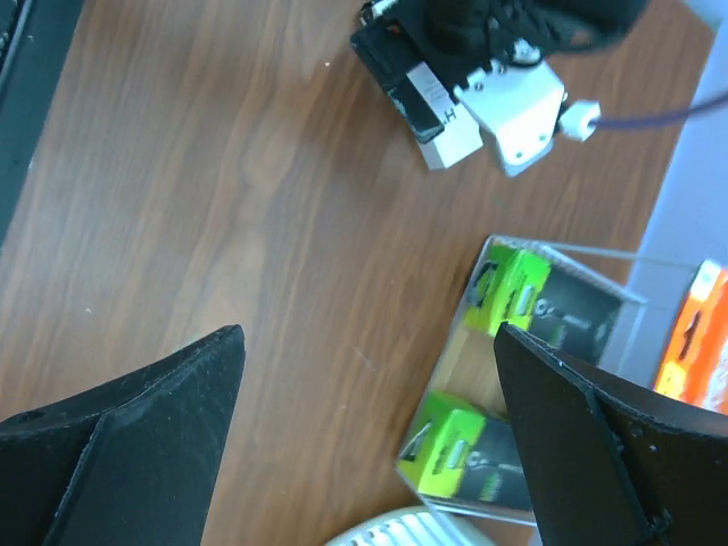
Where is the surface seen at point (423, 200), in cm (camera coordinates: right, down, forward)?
(5.6, -8.7, 49.4)

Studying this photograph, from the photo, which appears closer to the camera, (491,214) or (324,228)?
(324,228)

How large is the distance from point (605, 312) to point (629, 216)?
172 millimetres

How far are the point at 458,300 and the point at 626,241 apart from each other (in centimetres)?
28.5

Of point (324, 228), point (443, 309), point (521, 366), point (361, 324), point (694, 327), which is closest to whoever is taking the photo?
point (521, 366)

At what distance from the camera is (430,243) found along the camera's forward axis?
1.661 ft

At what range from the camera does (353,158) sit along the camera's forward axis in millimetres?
455

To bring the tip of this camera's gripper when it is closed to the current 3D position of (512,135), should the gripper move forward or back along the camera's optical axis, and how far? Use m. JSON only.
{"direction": "forward", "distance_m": 0.165}

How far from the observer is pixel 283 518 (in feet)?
1.608

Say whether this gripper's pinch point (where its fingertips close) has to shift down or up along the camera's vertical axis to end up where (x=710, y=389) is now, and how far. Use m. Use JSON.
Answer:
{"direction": "down", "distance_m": 0.054}

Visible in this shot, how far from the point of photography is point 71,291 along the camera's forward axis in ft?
1.235

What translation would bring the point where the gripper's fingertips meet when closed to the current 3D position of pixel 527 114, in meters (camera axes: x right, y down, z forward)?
(0.108, -0.133, 0.158)

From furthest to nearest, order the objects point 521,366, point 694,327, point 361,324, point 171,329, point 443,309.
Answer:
1. point 443,309
2. point 361,324
3. point 171,329
4. point 694,327
5. point 521,366

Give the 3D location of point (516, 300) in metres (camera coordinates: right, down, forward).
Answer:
(0.155, 0.022, 0.482)

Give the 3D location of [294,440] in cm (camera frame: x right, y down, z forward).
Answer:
(-8.5, 17.3, 48.0)

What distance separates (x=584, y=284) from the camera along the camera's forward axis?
51.9 centimetres

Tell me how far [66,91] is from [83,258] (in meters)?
0.135

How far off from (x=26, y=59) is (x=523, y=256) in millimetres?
470

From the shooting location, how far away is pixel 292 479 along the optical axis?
48.7 cm

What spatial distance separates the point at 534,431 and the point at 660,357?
22.7 cm

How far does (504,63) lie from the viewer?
317 mm

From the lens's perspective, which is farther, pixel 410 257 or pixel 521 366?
pixel 410 257

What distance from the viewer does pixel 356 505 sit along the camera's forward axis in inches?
20.64

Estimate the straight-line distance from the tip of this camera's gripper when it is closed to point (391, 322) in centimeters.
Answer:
35.5

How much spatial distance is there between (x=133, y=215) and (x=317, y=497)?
1.163ft

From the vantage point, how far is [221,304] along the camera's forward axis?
1.401 ft

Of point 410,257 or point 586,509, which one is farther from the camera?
point 410,257
